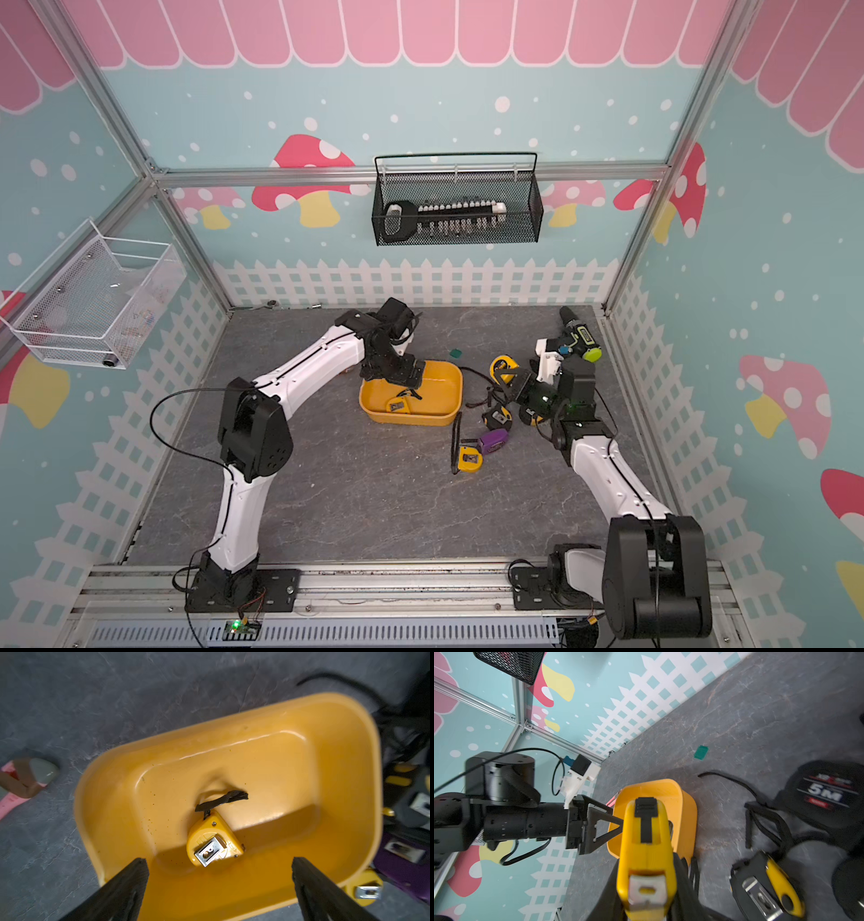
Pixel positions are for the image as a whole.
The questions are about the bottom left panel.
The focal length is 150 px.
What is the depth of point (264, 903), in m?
0.141
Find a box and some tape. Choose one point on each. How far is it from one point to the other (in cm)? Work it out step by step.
Box: at (337, 768), depth ~ 16.4 cm
Tape: at (213, 843), depth ~ 16.2 cm
Difference across the image ~ 15.5 cm
Depth difference = 16.4 - 16.2 = 0.2 cm
Straight-line distance = sqrt(difference across the image**2 + depth difference**2) = sqrt(15.5**2 + 0.2**2) = 15.5 cm
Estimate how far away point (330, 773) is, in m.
0.174
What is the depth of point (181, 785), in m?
0.175
